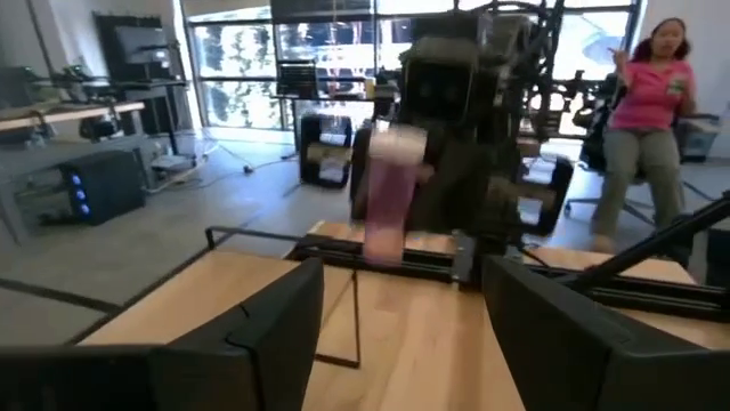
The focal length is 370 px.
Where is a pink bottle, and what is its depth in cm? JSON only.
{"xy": [396, 143], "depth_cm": 17.5}
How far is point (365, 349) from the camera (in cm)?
51.5
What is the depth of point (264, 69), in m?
4.39
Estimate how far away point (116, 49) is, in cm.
339.6
